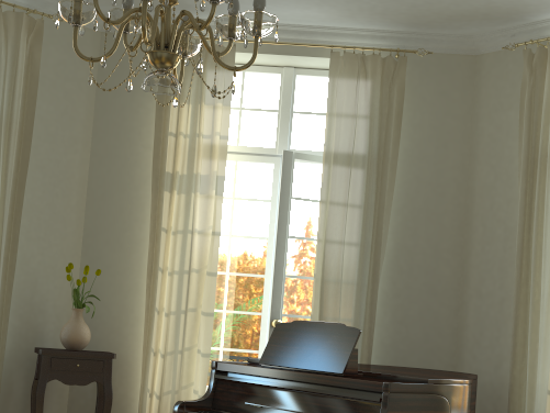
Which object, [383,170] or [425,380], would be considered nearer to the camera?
[425,380]

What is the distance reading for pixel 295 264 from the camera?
7.20 meters

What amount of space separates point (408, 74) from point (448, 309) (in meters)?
1.75

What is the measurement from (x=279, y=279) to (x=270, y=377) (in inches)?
67.3

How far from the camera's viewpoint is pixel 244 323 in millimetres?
7412

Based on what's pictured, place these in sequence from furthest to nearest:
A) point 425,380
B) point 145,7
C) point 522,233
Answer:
1. point 522,233
2. point 425,380
3. point 145,7

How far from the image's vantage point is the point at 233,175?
757 cm

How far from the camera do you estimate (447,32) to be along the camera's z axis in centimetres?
708

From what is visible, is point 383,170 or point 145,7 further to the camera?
point 383,170

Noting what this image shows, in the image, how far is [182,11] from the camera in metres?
3.27

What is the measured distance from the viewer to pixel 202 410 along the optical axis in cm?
577

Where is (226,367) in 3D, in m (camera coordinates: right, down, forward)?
(-0.29, 0.96, 5.78)

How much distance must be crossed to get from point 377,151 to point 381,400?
264cm

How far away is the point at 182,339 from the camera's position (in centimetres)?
695

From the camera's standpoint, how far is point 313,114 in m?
7.57

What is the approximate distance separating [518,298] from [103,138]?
10.7 feet

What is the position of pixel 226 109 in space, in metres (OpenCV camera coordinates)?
(-0.35, -0.70, 7.13)

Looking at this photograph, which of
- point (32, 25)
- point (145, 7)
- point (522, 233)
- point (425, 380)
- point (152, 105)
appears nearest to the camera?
point (145, 7)

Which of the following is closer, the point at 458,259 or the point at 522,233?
the point at 522,233

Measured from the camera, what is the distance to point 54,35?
723 centimetres

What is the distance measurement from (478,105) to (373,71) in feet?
2.63

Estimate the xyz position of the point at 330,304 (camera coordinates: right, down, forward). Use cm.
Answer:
(40, 69, 683)

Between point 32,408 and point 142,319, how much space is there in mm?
991
